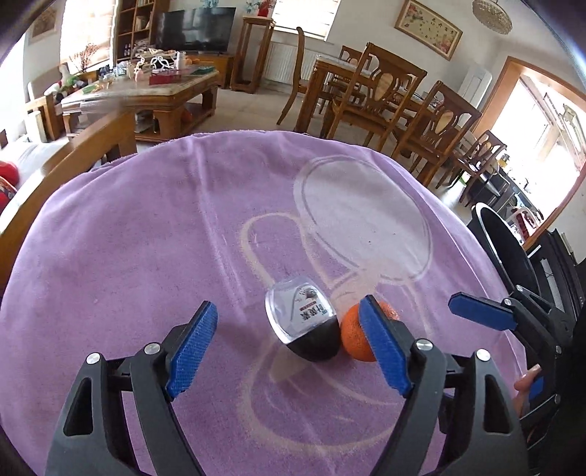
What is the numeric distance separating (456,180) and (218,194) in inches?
125.35

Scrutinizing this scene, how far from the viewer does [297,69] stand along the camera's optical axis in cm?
145.6

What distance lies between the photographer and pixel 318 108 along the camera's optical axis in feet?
7.427

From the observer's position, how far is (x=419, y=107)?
3.876 ft

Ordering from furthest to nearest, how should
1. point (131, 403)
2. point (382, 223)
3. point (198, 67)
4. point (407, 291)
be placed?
point (198, 67) → point (382, 223) → point (407, 291) → point (131, 403)

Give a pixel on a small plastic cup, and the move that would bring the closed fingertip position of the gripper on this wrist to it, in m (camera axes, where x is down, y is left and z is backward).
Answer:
[304, 325], offset (0.006, -0.009, 0.022)

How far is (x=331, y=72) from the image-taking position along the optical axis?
1264 mm

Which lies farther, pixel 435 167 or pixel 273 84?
pixel 273 84

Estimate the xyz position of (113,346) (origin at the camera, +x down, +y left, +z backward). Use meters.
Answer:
(0.057, 0.098, -0.089)

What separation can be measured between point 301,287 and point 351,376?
0.209 feet

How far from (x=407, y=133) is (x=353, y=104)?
0.437 m

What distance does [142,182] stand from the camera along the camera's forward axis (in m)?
0.155

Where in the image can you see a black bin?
(505, 248)

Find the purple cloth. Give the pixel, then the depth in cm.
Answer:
(147,257), 12.6 cm

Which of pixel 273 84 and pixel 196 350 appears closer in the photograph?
pixel 196 350

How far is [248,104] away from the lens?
2.046 metres

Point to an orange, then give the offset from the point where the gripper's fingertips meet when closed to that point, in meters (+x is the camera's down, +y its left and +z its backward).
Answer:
(351,339), offset (0.014, -0.033, 0.024)

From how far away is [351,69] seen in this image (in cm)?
119.6

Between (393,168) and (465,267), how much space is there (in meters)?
0.161

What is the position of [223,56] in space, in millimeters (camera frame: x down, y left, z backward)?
(-2299, 783, -1954)

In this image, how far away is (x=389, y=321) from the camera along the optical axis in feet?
0.269
